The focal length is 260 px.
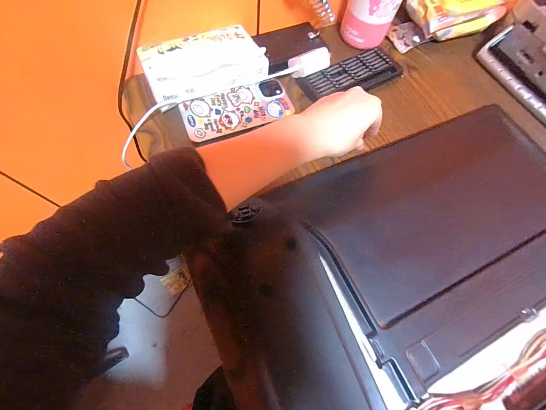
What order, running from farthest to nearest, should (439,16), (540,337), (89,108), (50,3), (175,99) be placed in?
(89,108) > (50,3) > (439,16) > (175,99) > (540,337)

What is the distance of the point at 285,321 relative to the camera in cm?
23.1

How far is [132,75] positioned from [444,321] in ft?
1.497

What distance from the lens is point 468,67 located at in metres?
0.419

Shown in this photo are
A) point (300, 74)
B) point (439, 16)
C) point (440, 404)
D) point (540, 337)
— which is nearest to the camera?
point (440, 404)

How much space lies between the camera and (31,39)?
51.0cm

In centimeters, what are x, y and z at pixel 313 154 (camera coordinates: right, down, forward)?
(3.5, -4.4, 22.6)

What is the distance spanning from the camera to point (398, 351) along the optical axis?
0.215 metres

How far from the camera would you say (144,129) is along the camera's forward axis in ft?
1.051

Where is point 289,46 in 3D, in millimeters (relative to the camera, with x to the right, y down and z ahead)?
(25, -244, 396)

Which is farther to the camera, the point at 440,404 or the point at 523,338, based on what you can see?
the point at 523,338

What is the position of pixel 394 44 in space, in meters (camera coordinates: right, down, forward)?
(0.201, -0.266, 0.426)

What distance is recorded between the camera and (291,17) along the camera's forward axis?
1.281 ft

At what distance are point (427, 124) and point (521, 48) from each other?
0.208 meters

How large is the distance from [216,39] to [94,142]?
577mm

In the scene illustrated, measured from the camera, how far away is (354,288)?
0.776 feet

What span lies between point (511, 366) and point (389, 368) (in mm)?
108

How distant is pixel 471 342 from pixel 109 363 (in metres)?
0.939

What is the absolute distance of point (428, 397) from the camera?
0.204 metres

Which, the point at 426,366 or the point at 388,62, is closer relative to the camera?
the point at 426,366

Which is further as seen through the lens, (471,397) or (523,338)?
(523,338)

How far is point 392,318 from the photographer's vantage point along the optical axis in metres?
0.226

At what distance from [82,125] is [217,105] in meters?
0.541
